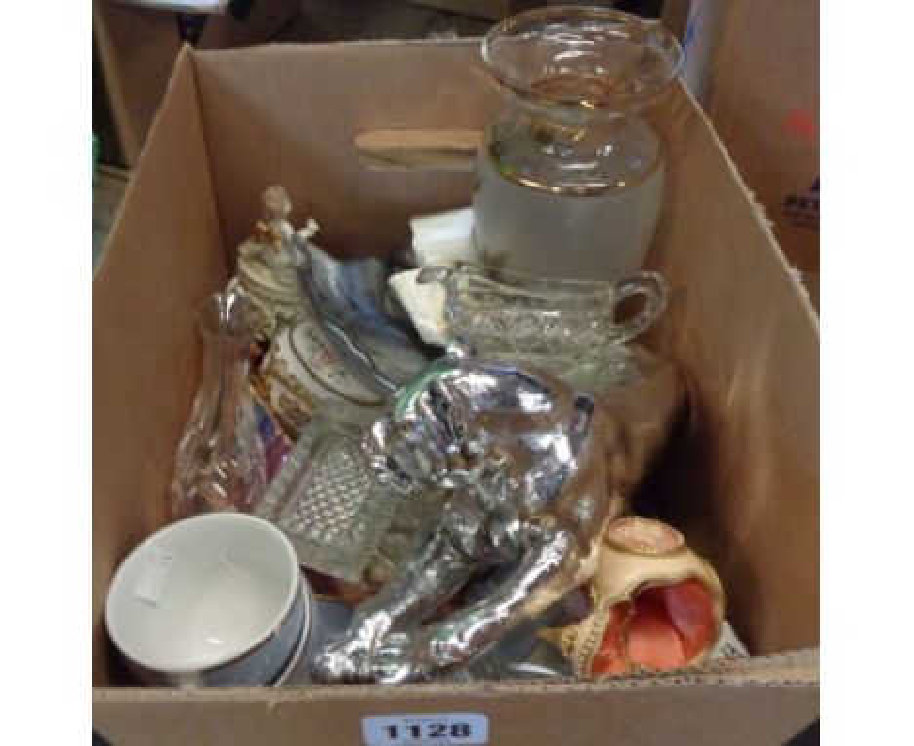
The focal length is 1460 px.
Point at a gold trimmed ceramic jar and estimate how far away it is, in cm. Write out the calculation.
Position in the image: (645, 604)
Endpoints: (582, 674), (692, 551)
Span in pixels = sqrt((692 - 582)^2 + (674 - 551)^2) = 165 px
Physical span: about 7.6 cm
Distance = focal length * physical span / span in pixels = 1460 * 7.6 / 165 = 67.2 cm
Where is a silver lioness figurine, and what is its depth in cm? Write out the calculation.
Position in the image: (487, 512)
Endpoints: (389, 680), (553, 379)
Span in pixels = sqrt((553 - 389)^2 + (680 - 379)^2) = 343 px
Physical span: about 15.3 cm
Distance = focal length * physical span / span in pixels = 1460 * 15.3 / 343 = 65.1 cm
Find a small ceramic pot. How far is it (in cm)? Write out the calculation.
Position in the image: (209, 604)
Endpoints: (106, 621), (305, 586)
Span in pixels = sqrt((305 - 106)^2 + (621 - 586)^2) = 202 px
Physical span: about 9.5 cm
Distance = focal length * physical span / span in pixels = 1460 * 9.5 / 202 = 68.7 cm
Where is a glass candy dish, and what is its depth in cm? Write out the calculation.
Position in the image: (329, 500)
Endpoints: (315, 414), (346, 580)
Span in pixels = sqrt((346 - 315)^2 + (580 - 414)^2) = 169 px
Physical span: about 8.8 cm
Distance = focal length * physical span / span in pixels = 1460 * 8.8 / 169 = 76.0 cm
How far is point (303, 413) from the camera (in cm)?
80.4
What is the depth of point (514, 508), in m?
0.658
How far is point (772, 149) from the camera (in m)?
0.821
